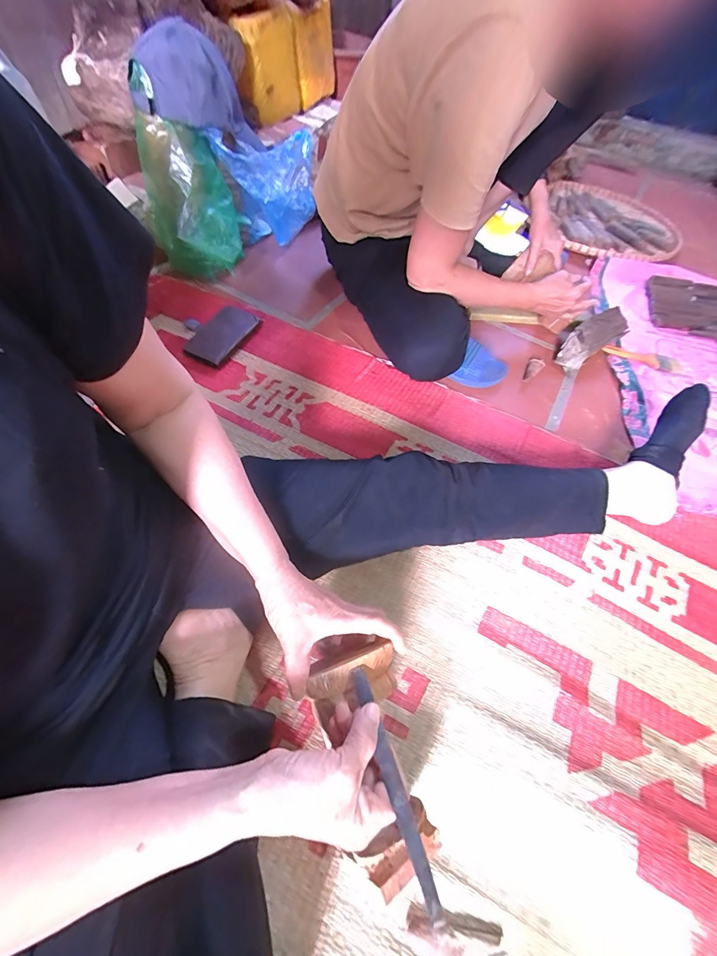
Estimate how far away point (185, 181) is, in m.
0.662
